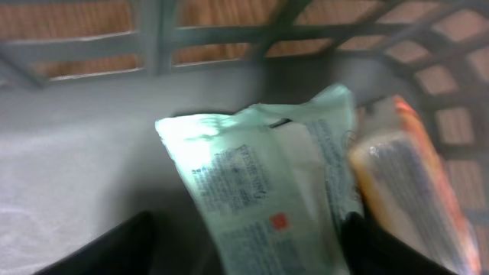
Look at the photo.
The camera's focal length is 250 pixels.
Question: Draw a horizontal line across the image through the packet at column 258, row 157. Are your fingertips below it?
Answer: Yes.

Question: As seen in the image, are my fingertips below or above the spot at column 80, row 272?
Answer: In the image, the fingertips are above the spot at column 80, row 272.

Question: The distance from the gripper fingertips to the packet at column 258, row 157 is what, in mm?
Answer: Close to 28 mm.

